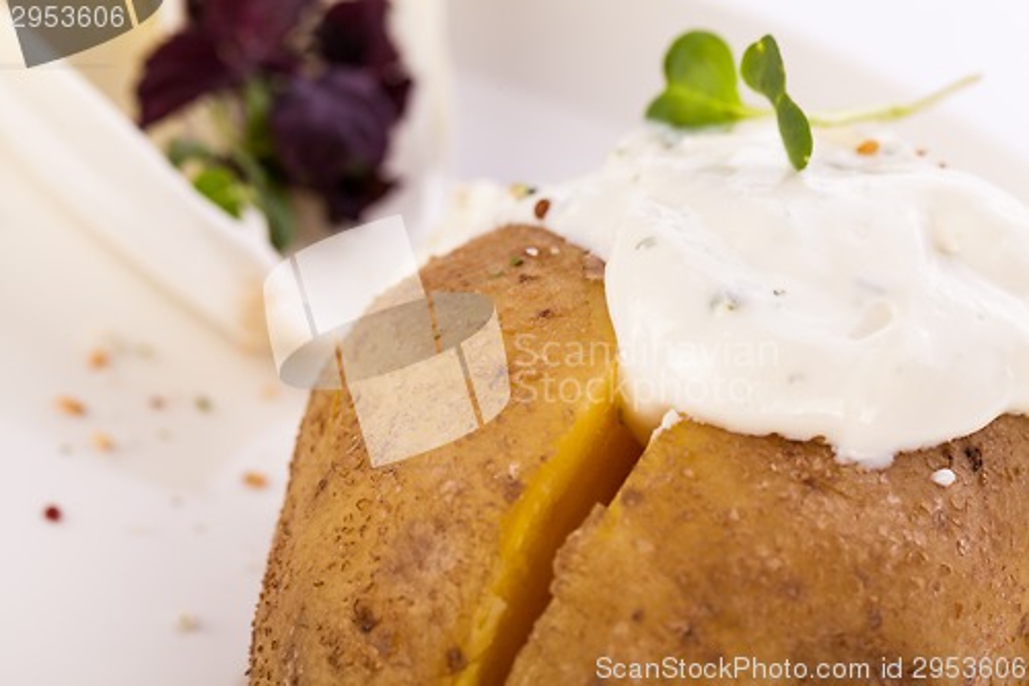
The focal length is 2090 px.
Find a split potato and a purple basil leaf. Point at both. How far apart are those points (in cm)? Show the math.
Split potato: at (449, 503), depth ≈ 17.7 cm
Purple basil leaf: at (332, 126), depth ≈ 29.0 cm
Gap across the image ≈ 4.8 cm
Depth gap = 29.0 − 17.7 = 11.3 cm
Straight-line distance = √(gap across the image² + depth gap²) = √(4.8² + 11.3²) = 12.3 cm
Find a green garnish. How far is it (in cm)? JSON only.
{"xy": [766, 77], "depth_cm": 19.7}
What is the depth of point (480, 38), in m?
0.328
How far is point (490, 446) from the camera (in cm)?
17.8
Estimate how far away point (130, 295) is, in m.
0.256
